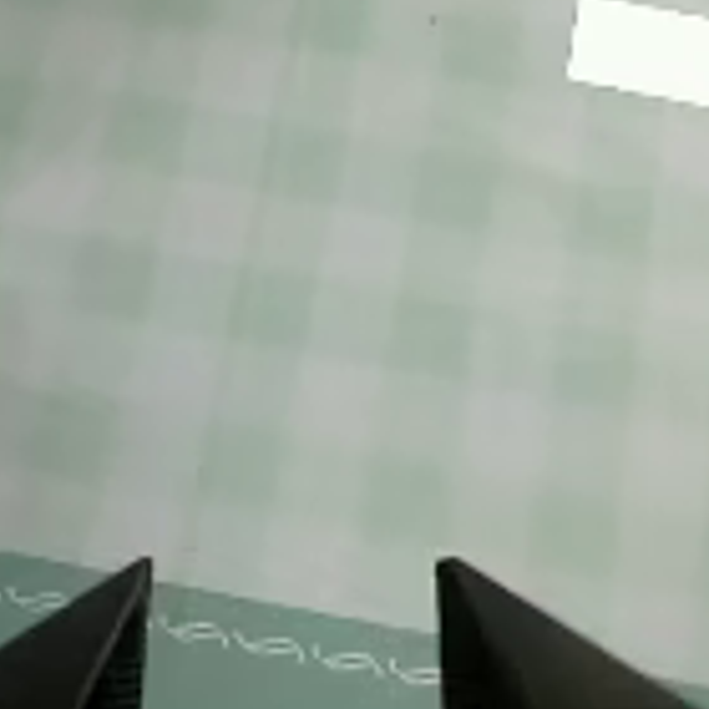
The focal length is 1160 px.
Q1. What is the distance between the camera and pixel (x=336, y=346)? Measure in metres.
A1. Estimated at 0.564 metres.

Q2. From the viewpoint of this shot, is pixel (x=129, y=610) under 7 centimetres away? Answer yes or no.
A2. No

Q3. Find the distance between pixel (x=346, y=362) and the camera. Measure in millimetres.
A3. That's 562 millimetres.

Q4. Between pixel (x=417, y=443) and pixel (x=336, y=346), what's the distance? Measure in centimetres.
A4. They're about 6.1 centimetres apart.

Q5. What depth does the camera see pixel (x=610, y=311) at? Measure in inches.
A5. 22.6 inches.

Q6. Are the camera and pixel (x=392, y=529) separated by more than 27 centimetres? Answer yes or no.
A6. Yes

